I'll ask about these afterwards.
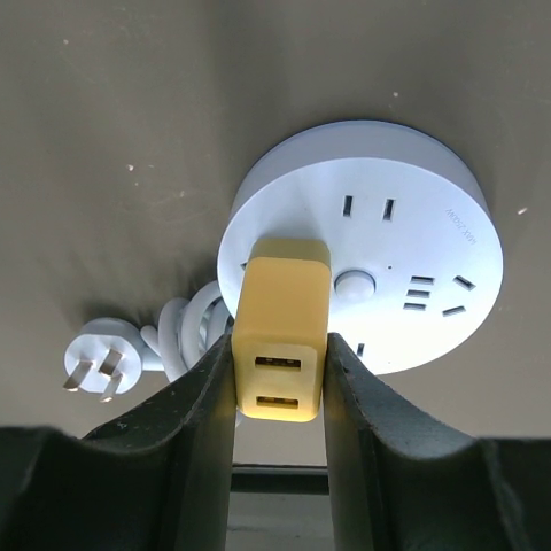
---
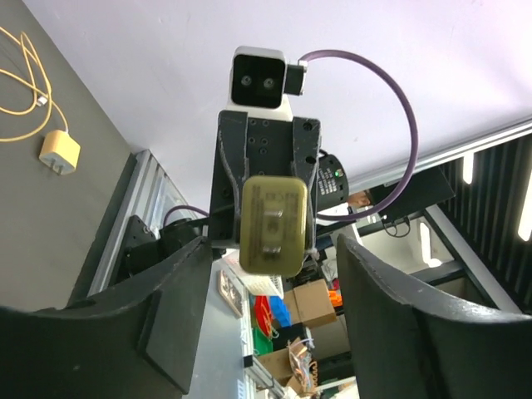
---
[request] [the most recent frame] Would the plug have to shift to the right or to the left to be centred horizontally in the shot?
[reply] Right
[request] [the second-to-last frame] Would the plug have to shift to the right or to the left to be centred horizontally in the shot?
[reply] Right
